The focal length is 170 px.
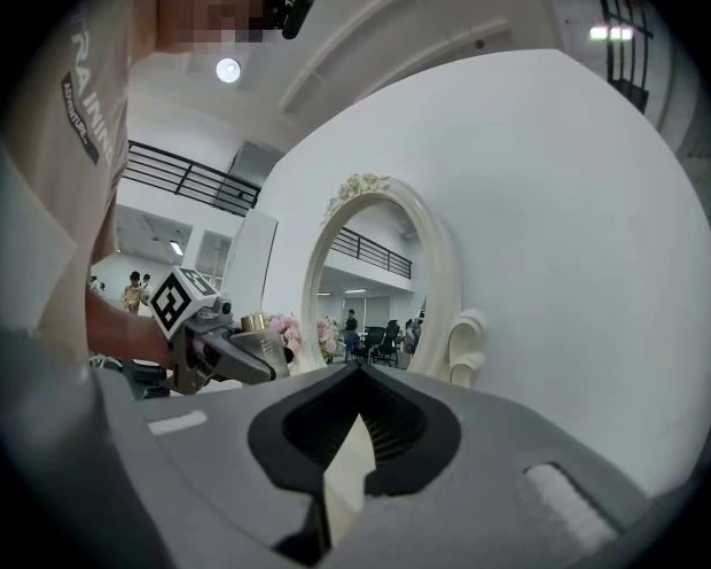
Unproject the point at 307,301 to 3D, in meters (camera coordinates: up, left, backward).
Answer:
(-0.061, 0.174, -0.623)

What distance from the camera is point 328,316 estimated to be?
1.988 feet

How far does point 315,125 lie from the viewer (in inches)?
141.28

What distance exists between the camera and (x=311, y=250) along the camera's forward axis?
2.074 feet

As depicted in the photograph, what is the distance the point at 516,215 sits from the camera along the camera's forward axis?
22.5cm

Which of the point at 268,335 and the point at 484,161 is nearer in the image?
the point at 268,335

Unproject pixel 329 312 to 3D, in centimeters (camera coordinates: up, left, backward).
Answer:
(-9.9, 9.1, -60.4)

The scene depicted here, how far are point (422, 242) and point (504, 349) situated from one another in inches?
9.16

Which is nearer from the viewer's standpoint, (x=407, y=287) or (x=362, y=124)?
(x=407, y=287)

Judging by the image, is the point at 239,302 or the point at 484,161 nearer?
the point at 484,161

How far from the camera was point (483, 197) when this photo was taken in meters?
0.270

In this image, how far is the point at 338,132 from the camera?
34.08 inches

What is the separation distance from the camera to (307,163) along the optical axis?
113.7cm

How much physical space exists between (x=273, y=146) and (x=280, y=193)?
3.521 m

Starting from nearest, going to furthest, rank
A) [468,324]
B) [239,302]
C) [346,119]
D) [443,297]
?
1. [468,324]
2. [443,297]
3. [346,119]
4. [239,302]

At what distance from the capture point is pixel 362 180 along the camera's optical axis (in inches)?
18.08

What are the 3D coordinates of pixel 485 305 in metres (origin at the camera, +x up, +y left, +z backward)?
(-0.037, -0.219, -0.250)

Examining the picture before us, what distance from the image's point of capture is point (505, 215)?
0.786 feet

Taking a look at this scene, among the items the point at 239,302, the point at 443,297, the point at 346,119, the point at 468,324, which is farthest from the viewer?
the point at 239,302

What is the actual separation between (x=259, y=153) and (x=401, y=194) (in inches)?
210.85

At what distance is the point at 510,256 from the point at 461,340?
16.5cm

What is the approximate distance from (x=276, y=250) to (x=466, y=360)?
123.9 centimetres

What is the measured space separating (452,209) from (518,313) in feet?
0.776
